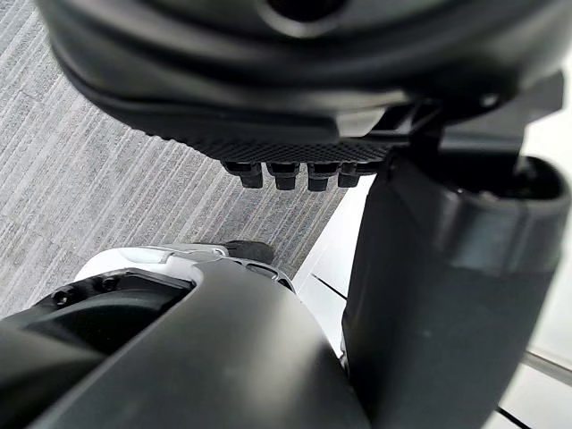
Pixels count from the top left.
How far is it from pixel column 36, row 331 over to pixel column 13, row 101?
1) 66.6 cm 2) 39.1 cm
1
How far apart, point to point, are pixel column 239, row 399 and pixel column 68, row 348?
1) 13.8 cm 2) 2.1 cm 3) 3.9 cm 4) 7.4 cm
3
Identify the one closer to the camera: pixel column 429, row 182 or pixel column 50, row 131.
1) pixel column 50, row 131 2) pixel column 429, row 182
2
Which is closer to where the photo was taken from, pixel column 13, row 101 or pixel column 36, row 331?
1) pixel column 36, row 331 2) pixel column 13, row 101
1
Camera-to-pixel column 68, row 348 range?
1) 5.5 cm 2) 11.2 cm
1
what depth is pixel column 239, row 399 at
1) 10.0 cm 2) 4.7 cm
2
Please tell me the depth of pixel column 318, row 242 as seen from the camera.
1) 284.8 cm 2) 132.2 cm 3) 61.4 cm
3
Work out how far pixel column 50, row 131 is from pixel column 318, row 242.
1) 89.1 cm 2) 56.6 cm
2
